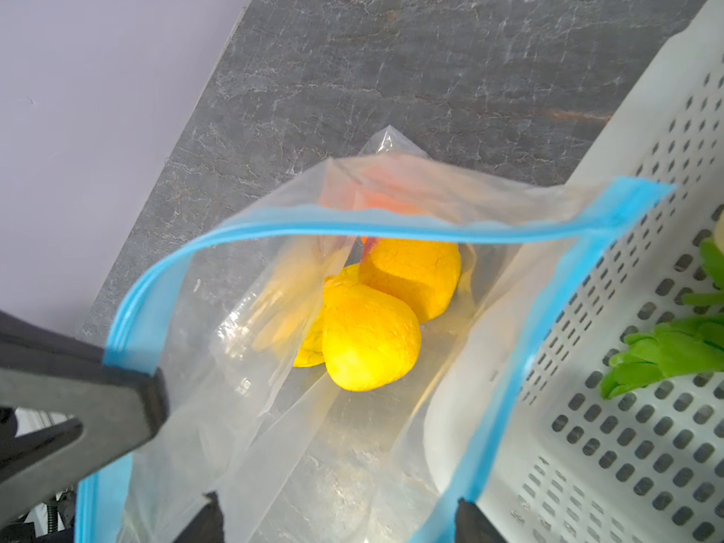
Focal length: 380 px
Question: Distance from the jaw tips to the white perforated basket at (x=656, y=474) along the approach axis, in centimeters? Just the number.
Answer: 8

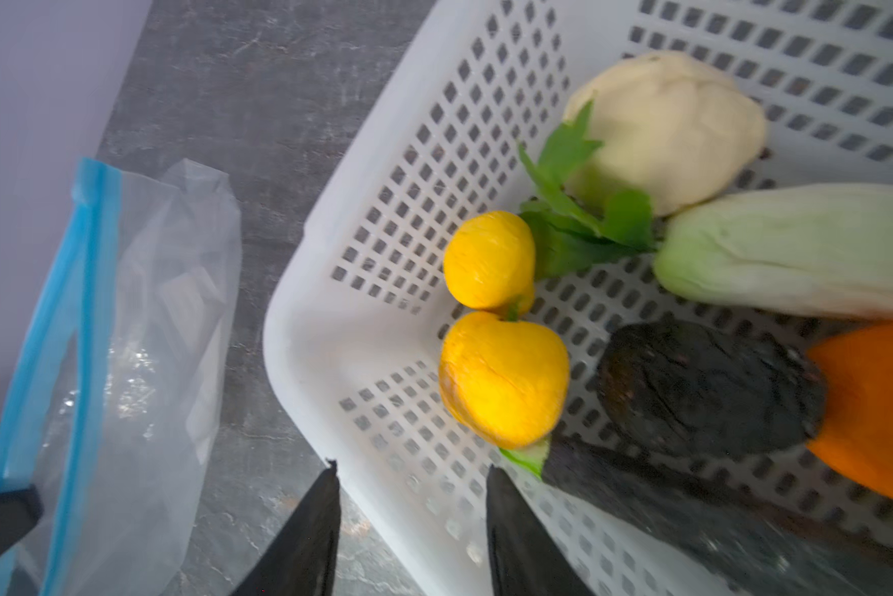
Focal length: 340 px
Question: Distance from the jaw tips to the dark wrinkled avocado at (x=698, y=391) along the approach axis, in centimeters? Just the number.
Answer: 4

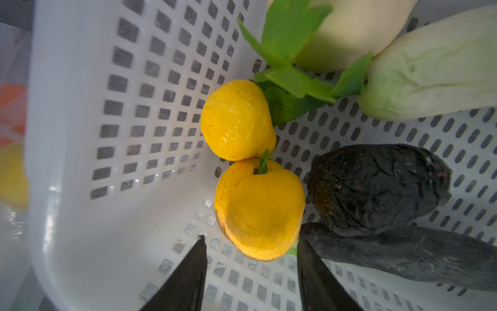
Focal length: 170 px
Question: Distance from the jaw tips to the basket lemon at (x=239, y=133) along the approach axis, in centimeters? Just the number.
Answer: 4

